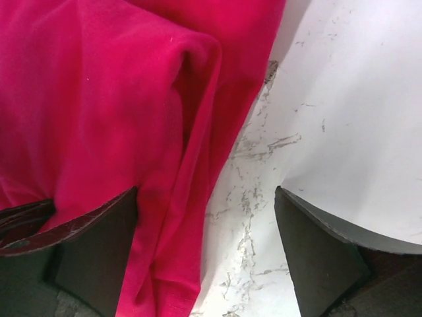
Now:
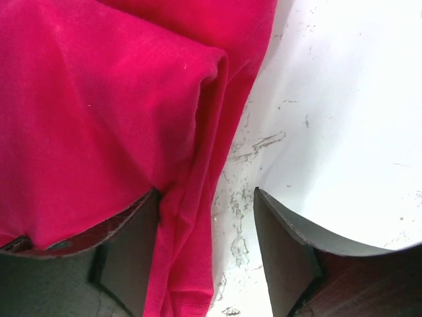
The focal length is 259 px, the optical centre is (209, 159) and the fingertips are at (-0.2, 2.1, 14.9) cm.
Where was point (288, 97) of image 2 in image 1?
[306, 101]
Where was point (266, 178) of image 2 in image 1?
[281, 179]
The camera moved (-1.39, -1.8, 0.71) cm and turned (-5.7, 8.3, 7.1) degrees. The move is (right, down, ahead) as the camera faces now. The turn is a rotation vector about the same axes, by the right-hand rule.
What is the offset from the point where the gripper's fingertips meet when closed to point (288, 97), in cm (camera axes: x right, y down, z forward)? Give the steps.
In image 1: (306, 101)
Lens distortion: small
Corrected for the turn = (306, 101) rotated by (5.7, -8.3, -7.1) degrees = (258, 67)
Disparity in x = 258 - 288 = -30 px
Pixels from centre = 258 - 209 = 49 px
Depth = (focal length × move right - pixels from centre × move ahead) / disparity = (259 × (-1.39) - 49 × 0.71) / (-30) = (-360.01 - 34.79) / (-30) = -394.8 / (-30) = 13.2 cm
Right of the camera = (x - centre x) × depth / focal length = (288 - 209) × 13.2 / 259 = 4.0 cm
Down from the camera = (y - centre y) × depth / focal length = (97 - 159) × 13.2 / 259 = -3.2 cm
Offset = (right, down, depth) - fingertips = (4.0, -3.2, 13.2) - (-0.2, 2.1, 14.9) = (4.2, -5.3, -1.7) cm
Is that point where the fingertips would close? no
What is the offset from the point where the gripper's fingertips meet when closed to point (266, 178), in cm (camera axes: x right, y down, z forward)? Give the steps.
In image 1: (281, 179)
Lens distortion: small
Corrected for the turn = (281, 179) rotated by (5.7, -8.3, -7.1) degrees = (242, 147)
Disparity in y = 147 - 178 = -31 px
Pixels from centre = 147 - 159 = -12 px
Depth = (focal length × move down - pixels from centre × move ahead) / disparity = (259 × (-1.8) - (-12) × 0.71) / (-31) = (-466.2 - (-8.52)) / (-31) = -457.68 / (-31) = 14.8 cm
Right of the camera = (x - centre x) × depth / focal length = (266 - 209) × 14.8 / 259 = 3.3 cm
Down from the camera = (y - centre y) × depth / focal length = (178 - 159) × 14.8 / 259 = 1.1 cm
Offset = (right, down, depth) - fingertips = (3.3, 1.1, 14.8) - (-0.2, 2.1, 14.9) = (3.5, -1.0, -0.1) cm
Is that point where the fingertips would close? maybe
